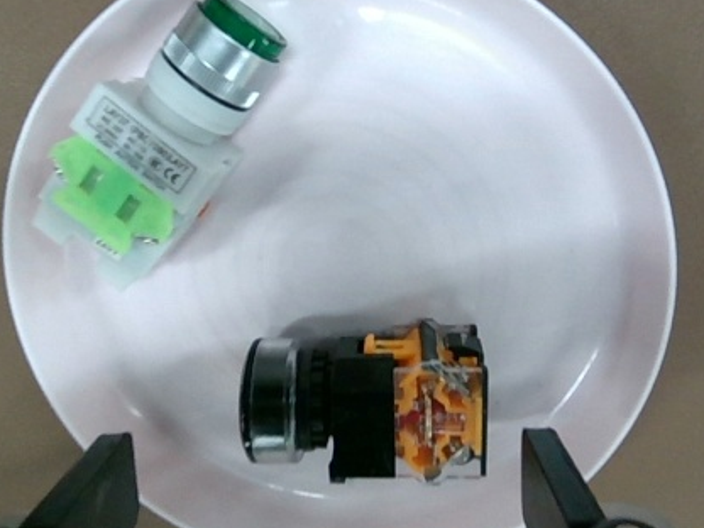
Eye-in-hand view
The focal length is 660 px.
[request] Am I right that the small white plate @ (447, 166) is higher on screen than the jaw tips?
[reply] Yes.
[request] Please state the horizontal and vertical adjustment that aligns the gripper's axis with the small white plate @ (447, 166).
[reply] It's 1.3 in right and 2.7 in up in the gripper's frame.
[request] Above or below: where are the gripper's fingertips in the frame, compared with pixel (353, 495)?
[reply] In the frame, the gripper's fingertips are above pixel (353, 495).
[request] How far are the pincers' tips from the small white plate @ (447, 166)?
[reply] Distance is 3.2 in.
